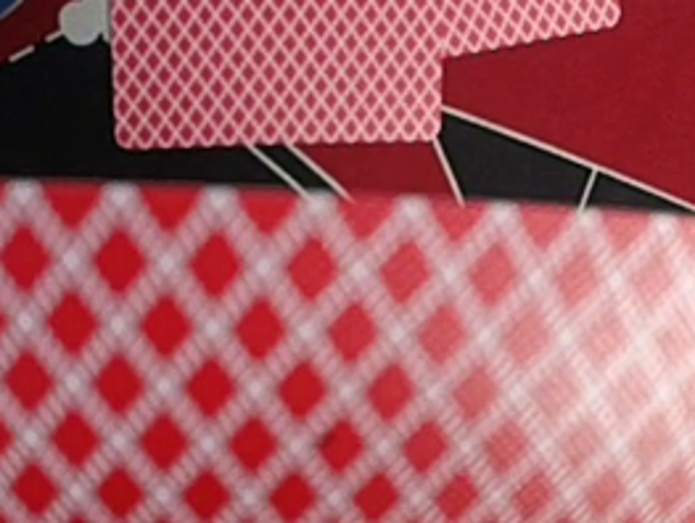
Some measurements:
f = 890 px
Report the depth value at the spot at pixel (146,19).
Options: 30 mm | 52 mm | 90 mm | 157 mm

157 mm

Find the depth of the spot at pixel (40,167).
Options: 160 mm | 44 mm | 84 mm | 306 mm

160 mm

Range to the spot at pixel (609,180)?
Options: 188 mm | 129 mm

188 mm

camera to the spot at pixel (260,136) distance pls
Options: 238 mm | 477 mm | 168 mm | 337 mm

168 mm

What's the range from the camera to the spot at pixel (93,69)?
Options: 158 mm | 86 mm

158 mm

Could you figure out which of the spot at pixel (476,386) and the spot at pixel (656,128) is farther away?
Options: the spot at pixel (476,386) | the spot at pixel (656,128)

the spot at pixel (656,128)

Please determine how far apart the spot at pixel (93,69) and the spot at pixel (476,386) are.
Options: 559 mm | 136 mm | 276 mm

136 mm

